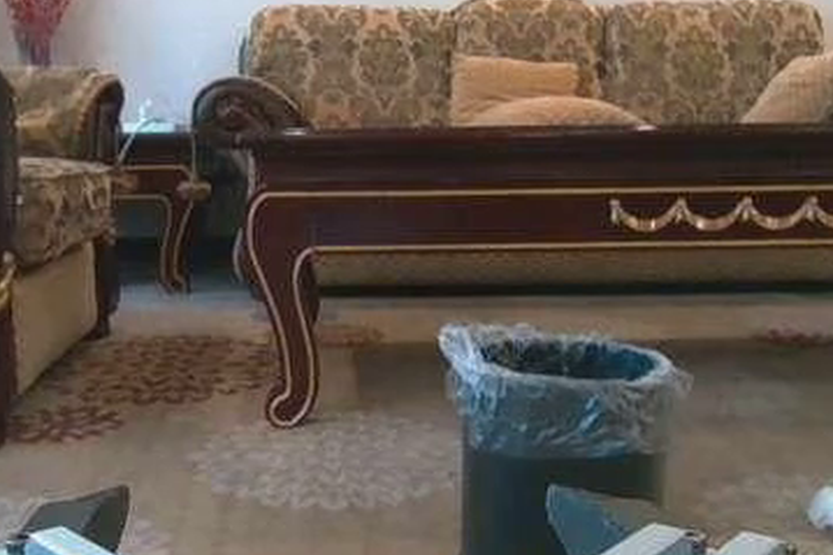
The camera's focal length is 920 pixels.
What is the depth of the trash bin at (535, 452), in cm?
91.5
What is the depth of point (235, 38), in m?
3.57
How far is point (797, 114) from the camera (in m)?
2.80
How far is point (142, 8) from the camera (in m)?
3.56
